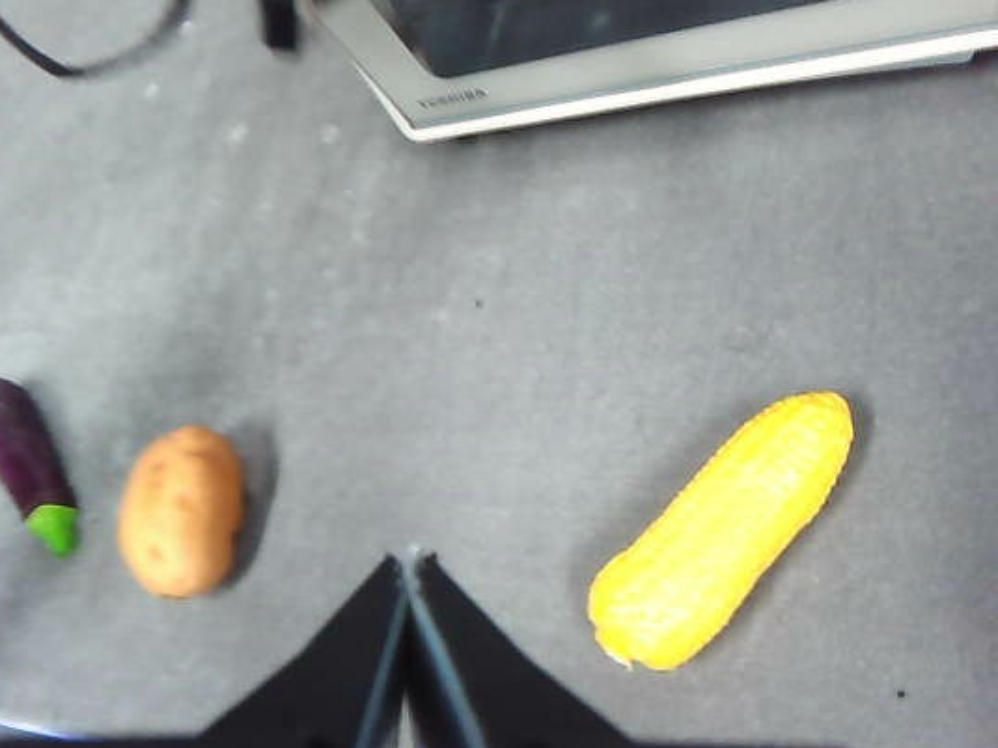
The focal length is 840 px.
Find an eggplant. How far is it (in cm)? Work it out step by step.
Pixel: (21, 463)
Edge pixels: (0, 481), (57, 446)
Apparent size = sqrt((57 - 0)^2 + (481 - 446)^2) = 67 px
Real size ≈ 4.1 cm
Depth = focal length * real size / apparent size = 840 * 4.1 / 67 = 51.4 cm
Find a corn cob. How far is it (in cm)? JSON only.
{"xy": [722, 528], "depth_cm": 30.6}
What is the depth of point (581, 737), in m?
0.080
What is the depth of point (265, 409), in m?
0.502
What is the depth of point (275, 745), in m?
0.057
